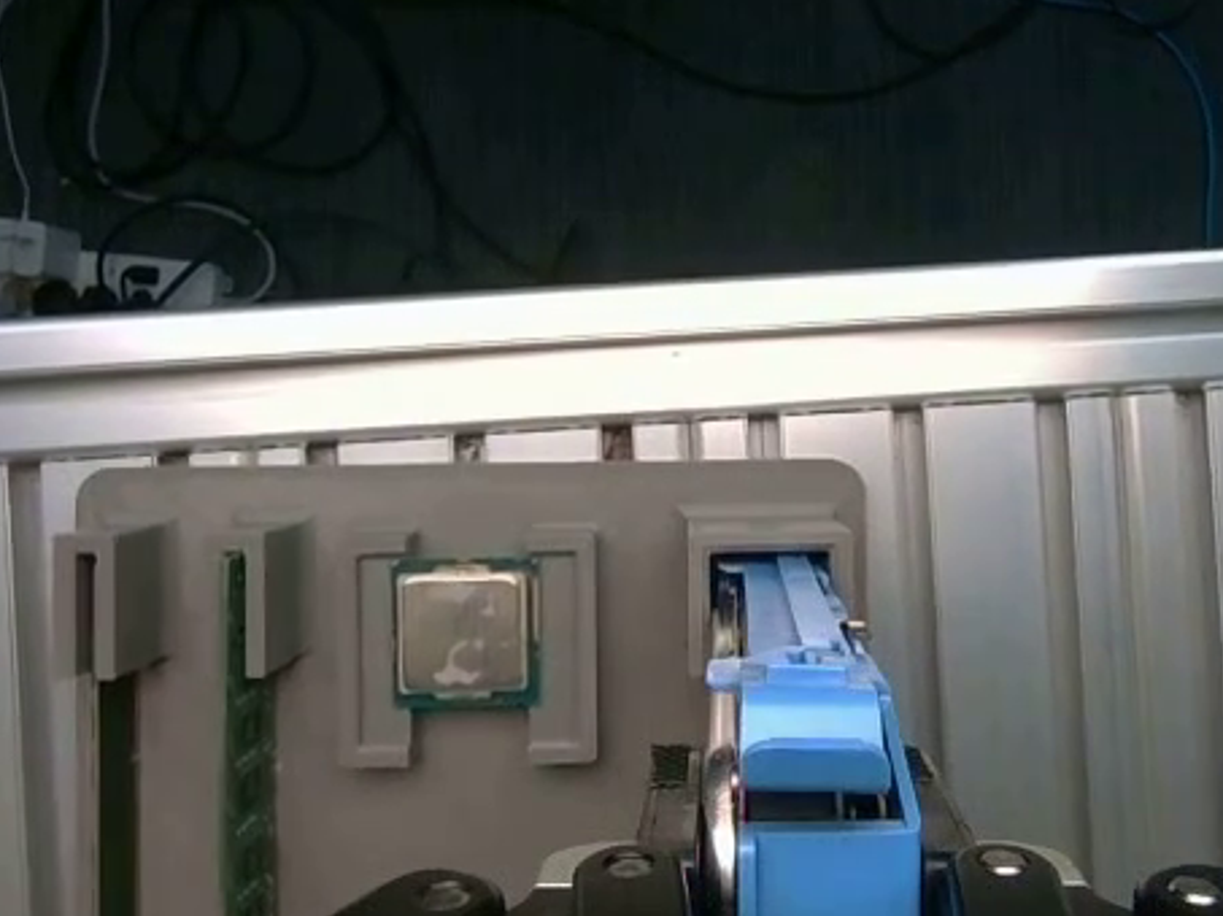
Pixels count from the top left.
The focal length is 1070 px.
the processor chip at <463, 612> grip opening: 3.5 centimetres.
lens-to-grey parts holder at <384, 790> distance: 27.6 centimetres.
